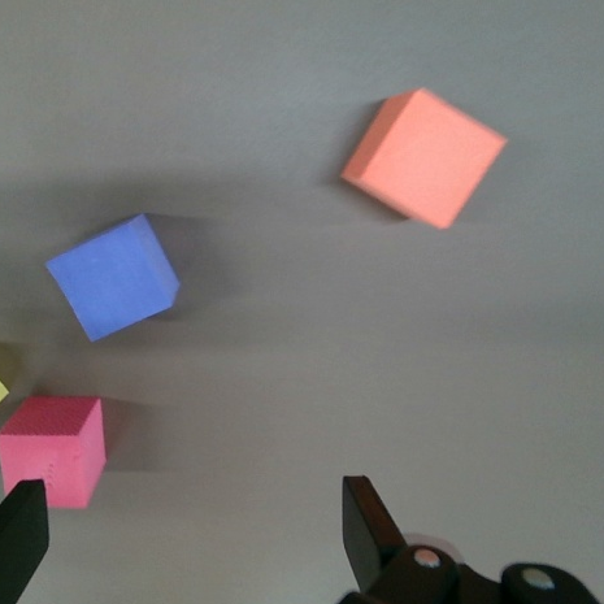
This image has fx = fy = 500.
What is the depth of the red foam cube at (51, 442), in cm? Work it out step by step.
Actual size ≈ 8.2 cm
Opposite edges: (51, 396), (51, 505)
Size in pixels = 505 - 396 = 109 px
Depth = focal length * actual size / size in pixels = 500 * 8.2 / 109 = 37.6 cm
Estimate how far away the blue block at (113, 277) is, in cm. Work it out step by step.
Actual size ≈ 6.0 cm
Opposite edges: (94, 238), (136, 321)
Size in pixels = sqrt((136 - 94)^2 + (321 - 238)^2) = 93 px
Depth = focal length * actual size / size in pixels = 500 * 6.0 / 93 = 32.3 cm
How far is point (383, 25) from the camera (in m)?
0.33
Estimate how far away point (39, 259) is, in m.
0.38
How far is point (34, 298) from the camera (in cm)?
38.7
